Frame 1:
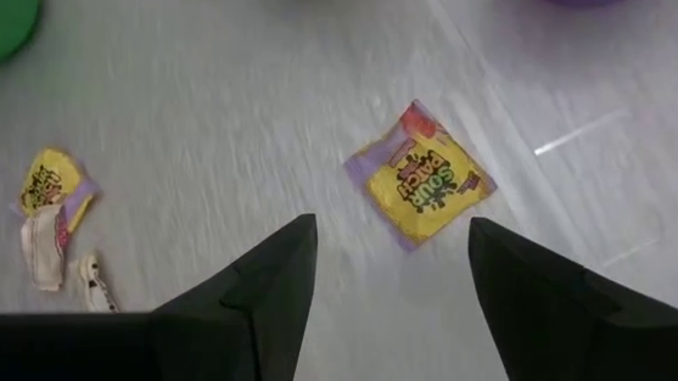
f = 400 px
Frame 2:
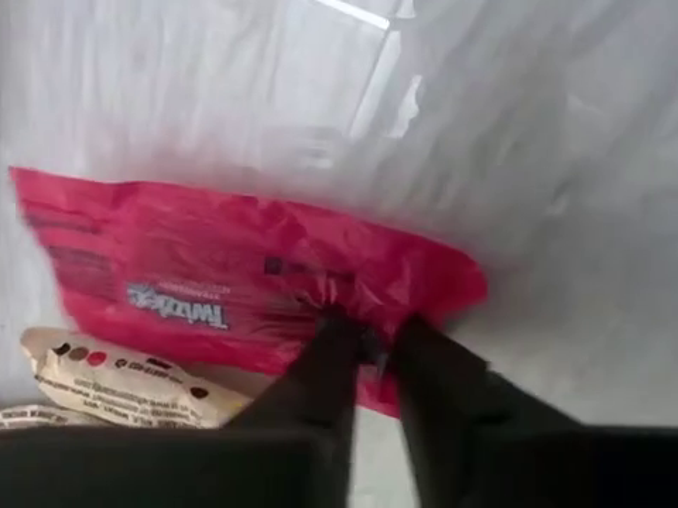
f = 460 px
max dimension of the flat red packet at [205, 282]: 3.4 inches
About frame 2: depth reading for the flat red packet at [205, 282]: 3.7 inches
